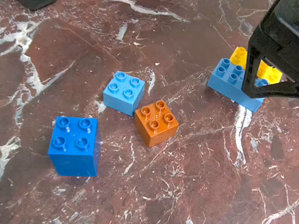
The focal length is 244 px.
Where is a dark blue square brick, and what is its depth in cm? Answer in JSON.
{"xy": [74, 143], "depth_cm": 18.5}
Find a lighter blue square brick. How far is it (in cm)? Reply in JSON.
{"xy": [124, 92], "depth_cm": 23.9}
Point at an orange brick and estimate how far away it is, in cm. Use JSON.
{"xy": [156, 122], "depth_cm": 22.9}
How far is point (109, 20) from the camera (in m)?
0.328
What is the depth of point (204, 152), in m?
0.245
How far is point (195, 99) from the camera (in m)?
0.280
